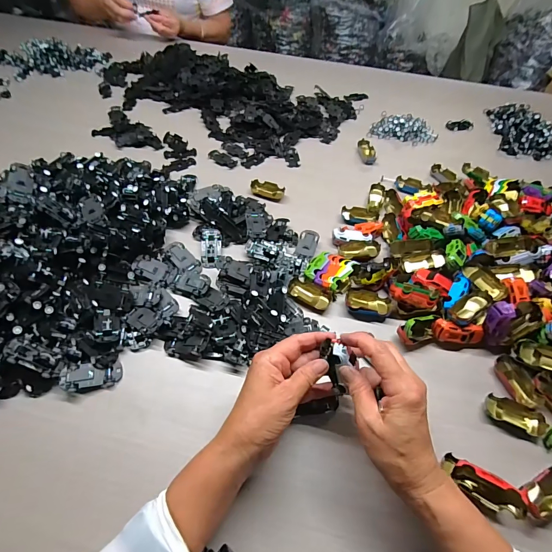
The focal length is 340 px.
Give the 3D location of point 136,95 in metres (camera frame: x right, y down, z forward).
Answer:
(-0.341, -0.441, 0.821)

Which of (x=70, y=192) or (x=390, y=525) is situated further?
(x=70, y=192)

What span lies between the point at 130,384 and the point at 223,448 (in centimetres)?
17.8

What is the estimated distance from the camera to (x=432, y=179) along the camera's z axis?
671 millimetres

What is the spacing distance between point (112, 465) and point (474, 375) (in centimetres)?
44.6

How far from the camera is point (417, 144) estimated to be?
0.748 metres

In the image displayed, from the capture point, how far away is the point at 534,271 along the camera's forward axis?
0.492m

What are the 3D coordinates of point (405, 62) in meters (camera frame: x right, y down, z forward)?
(0.731, -1.201, 1.895)

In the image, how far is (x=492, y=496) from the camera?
0.338m

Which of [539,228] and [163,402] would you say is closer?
[163,402]

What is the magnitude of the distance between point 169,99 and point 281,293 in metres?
0.625

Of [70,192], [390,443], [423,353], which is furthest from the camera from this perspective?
[70,192]

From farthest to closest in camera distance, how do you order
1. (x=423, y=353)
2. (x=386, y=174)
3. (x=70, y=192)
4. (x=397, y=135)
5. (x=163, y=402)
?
(x=397, y=135), (x=386, y=174), (x=70, y=192), (x=423, y=353), (x=163, y=402)

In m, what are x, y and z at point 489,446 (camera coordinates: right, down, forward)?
(0.241, 0.193, 0.380)

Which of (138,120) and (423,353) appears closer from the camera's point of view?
(423,353)

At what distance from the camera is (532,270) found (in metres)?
0.493

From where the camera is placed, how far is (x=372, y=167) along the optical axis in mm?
695

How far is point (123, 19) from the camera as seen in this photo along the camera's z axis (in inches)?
37.73

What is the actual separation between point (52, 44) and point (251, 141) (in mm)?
717

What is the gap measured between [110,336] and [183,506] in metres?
0.226

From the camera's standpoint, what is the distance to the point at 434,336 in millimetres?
455

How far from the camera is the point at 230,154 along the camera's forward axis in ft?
2.245

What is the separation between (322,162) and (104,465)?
0.624 m
